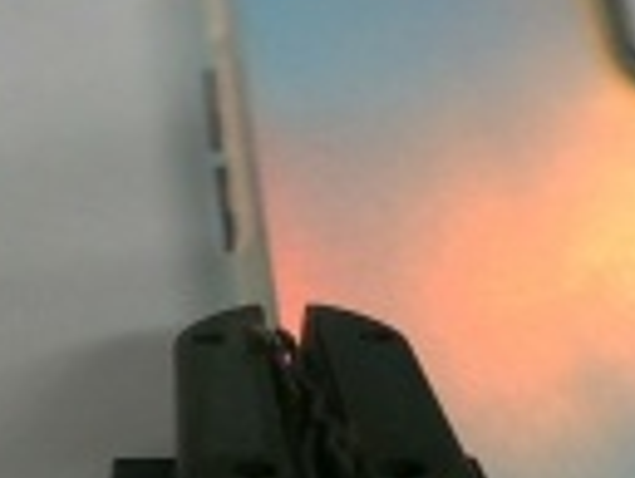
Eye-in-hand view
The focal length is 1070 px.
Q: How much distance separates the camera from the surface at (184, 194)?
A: 5.0 inches
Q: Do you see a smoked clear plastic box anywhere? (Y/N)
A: N
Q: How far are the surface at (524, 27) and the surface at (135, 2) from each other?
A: 2.0 inches
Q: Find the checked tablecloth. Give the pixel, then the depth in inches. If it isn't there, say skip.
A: skip
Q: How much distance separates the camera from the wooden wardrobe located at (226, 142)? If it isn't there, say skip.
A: skip
